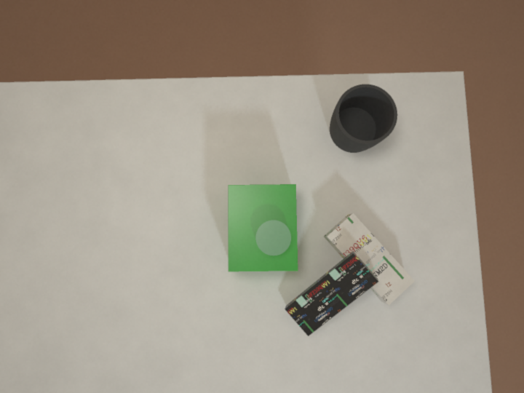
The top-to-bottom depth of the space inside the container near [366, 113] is 7 cm.
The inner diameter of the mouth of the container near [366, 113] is 7 cm.
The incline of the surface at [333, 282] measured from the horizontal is 16 degrees.
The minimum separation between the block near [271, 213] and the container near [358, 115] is 9 cm.
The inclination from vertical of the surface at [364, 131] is 90 degrees.
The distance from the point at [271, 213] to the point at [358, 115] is 21 cm.
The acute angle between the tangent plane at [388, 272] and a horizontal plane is 0 degrees.
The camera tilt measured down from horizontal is 84 degrees.
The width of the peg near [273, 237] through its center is 5 cm.
